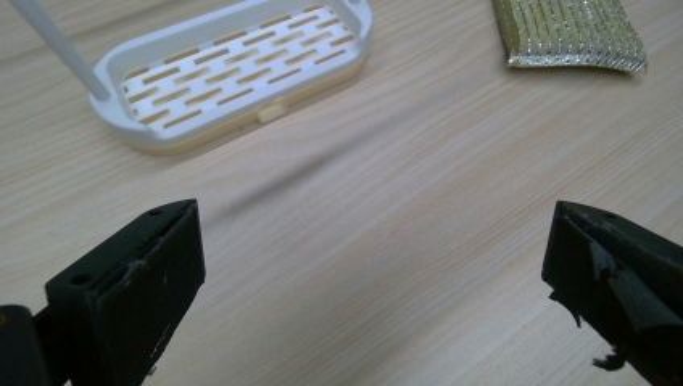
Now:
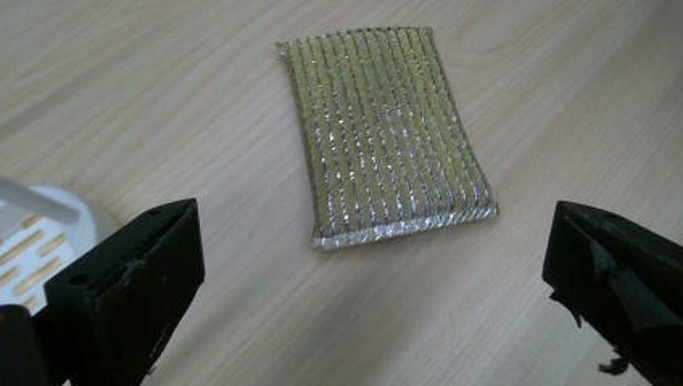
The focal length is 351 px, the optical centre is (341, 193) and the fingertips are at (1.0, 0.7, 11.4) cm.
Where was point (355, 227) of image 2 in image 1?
[541, 53]
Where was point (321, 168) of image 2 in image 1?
[511, 8]
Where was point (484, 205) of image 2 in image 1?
[637, 59]
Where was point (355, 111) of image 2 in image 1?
out of view
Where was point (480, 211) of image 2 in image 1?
[634, 65]
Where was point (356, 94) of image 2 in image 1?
out of view
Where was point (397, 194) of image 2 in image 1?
[569, 38]
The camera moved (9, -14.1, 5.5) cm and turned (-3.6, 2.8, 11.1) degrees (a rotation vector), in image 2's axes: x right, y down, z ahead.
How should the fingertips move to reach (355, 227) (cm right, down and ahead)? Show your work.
In image 1: (541, 53)
Lens distortion: small
Without the rotation = (541, 53) rotated by (3.6, -2.8, -11.1) degrees = (492, -4)
Disparity in y = -4 - 227 = -231 px
Pixels from centre = -4 - 193 = -197 px
Depth = (focal length · move down - pixels from centre · move ahead) / disparity = (351 · (-14.1) - (-197) · 5.5) / (-231) = (-4949.1 - (-1083.5)) / (-231) = -3865.6 / (-231) = 16.7 cm
Right of the camera = (x - centre x) · depth / focal length = (355 - 341) · 16.7 / 351 = 0.7 cm
Down from the camera = (y - centre y) · depth / focal length = (227 - 193) · 16.7 / 351 = 1.6 cm
From the fingertips = (right, down, depth) - fingertips = (0.7, 1.6, 16.7) - (1.0, 0.7, 11.4) = (-0.3, 0.9, 5.3) cm
Is that point where the fingertips would close? no
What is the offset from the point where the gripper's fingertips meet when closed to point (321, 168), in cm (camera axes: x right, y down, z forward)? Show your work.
In image 1: (511, 8)
Lens distortion: small
Without the rotation = (511, 8) rotated by (3.6, -2.8, -11.1) degrees = (455, -46)
Disparity in y = -46 - 168 = -214 px
Pixels from centre = -46 - 193 = -239 px
Depth = (focal length · move down - pixels from centre · move ahead) / disparity = (351 · (-14.1) - (-239) · 5.5) / (-214) = (-4949.1 - (-1314.5)) / (-214) = -3634.6 / (-214) = 17.0 cm
Right of the camera = (x - centre x) · depth / focal length = (321 - 341) · 17.0 / 351 = -1.0 cm
Down from the camera = (y - centre y) · depth / focal length = (168 - 193) · 17.0 / 351 = -1.2 cm
From the fingertips = (right, down, depth) - fingertips = (-1.0, -1.2, 17.0) - (1.0, 0.7, 11.4) = (-2.0, -1.9, 5.6) cm
Is that point where the fingertips would close? no
